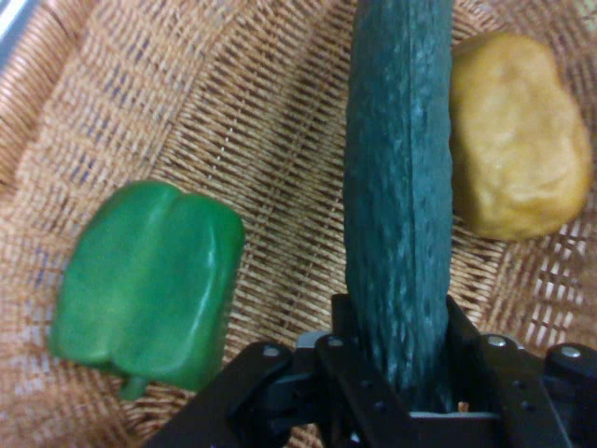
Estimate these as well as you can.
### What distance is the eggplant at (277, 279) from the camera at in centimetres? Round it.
can't see any eggplant

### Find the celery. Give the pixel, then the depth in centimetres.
not in frame

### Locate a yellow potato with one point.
(518, 136)

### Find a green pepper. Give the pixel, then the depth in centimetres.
(149, 285), 20 centimeters

